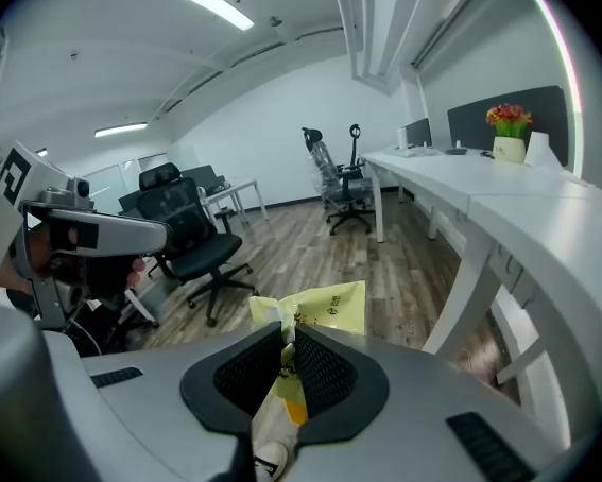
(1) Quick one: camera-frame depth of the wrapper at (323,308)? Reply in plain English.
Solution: From where the picture was taken, the wrapper at (323,308) is about 119 millimeters away.
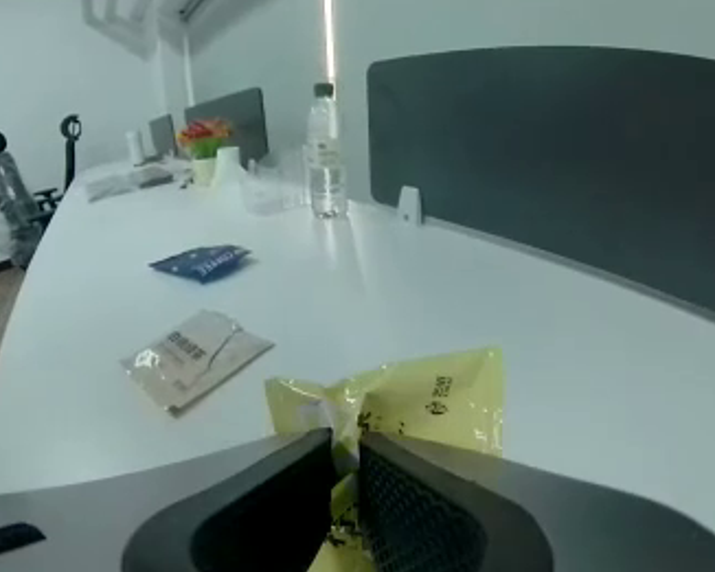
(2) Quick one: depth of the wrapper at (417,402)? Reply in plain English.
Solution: From where the picture was taken, the wrapper at (417,402) is about 124 millimeters away.
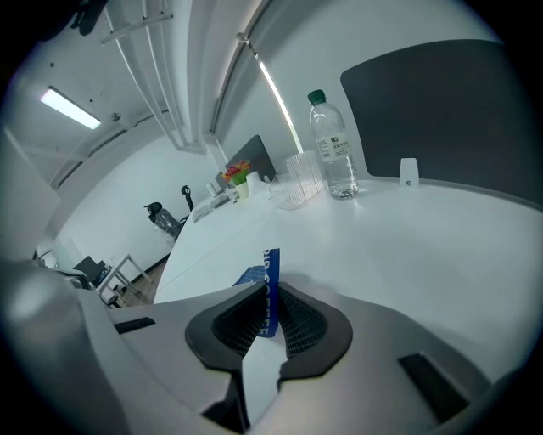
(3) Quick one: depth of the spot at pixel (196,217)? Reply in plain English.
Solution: From where the picture was taken, the spot at pixel (196,217) is about 779 millimeters away.
